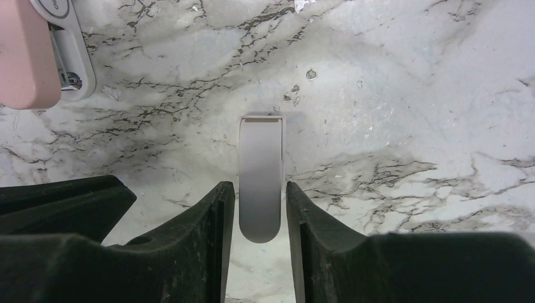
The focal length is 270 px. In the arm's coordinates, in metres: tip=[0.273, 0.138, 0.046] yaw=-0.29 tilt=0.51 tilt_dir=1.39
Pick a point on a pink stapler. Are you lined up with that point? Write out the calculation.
Pink stapler: at (47, 75)
Where the gripper would land: (259, 187)
Gap right in the image ≈ -0.102 m
Gap up in the image ≈ 0.060 m
Image right, in the arm's axes = (cos(yaw), sin(yaw)) = (cos(-0.29), sin(-0.29)) = (0.958, -0.286)
Image up, in the arm's axes = (-sin(yaw), cos(yaw)) = (0.286, 0.958)
Move = gap right × image right + gap up × image up = -0.102 × (0.958, -0.286) + 0.060 × (0.286, 0.958) = (-0.081, 0.087) m
New position = tip + move = (0.273, 0.138) + (-0.081, 0.087) = (0.192, 0.225) m
Length of the move = √((-0.081)² + 0.087²) = 0.119 m
Lined up (within 0.02 m)? 0.119 ≥ 0.02, so no
